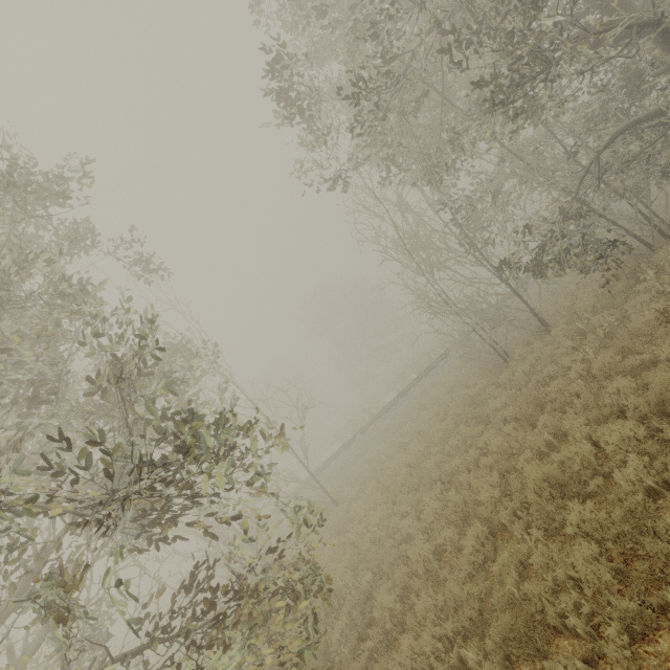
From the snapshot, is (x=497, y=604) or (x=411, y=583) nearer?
(x=497, y=604)

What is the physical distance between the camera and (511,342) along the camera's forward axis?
50.2 feet

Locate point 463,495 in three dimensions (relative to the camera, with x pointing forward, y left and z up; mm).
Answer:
(7734, -2961, -3710)

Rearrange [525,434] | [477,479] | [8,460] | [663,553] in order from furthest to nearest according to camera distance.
[525,434] > [477,479] > [663,553] > [8,460]

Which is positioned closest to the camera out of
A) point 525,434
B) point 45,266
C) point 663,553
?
point 663,553

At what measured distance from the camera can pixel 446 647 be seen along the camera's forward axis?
525cm

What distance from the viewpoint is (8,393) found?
6633 millimetres

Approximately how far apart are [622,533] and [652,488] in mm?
897

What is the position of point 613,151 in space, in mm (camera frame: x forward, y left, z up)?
(10648, -8868, 5840)

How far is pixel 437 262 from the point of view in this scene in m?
13.8

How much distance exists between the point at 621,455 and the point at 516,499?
1.97 metres

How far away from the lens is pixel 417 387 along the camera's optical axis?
2255 cm

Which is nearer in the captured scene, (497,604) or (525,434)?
(497,604)

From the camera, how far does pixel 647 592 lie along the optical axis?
13.2 feet

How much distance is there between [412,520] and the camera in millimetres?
9062

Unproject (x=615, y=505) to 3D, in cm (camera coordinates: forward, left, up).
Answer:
(522, -437, -265)

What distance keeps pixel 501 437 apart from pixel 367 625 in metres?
5.48

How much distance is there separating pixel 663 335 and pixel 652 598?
5076mm

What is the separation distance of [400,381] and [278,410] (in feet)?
95.9

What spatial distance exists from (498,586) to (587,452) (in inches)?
110

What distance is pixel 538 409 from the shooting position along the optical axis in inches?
362

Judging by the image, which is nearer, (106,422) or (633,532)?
(633,532)
